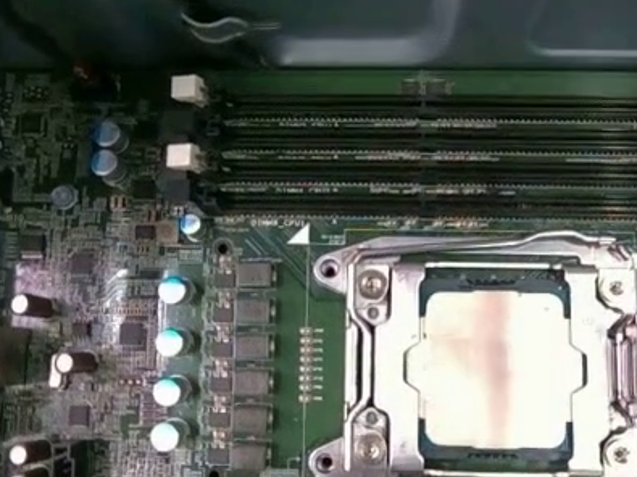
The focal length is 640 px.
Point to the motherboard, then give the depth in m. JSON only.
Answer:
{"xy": [71, 284], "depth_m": 0.196}

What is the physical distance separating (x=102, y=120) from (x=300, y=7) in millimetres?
73

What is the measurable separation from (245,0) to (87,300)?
0.098m

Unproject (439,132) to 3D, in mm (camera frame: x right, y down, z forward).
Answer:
(36, -31, 191)

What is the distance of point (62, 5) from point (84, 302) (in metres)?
0.083

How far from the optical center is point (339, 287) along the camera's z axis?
18.9 cm

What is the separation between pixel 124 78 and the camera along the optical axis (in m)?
0.207

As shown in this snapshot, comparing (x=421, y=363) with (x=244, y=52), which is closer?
(x=421, y=363)

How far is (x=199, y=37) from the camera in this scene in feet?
0.617

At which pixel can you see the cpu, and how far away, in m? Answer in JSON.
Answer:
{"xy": [492, 368], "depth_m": 0.174}

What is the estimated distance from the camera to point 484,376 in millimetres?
174

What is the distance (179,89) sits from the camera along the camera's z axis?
18.5 cm

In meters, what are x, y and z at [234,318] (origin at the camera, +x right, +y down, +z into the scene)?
(-0.024, 0.023, 0.185)

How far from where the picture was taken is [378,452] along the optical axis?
0.176 meters

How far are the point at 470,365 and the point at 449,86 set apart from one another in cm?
8.5

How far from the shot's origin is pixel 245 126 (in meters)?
0.197

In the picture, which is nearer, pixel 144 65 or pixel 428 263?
pixel 428 263

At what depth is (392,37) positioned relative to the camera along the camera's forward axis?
19.1 centimetres
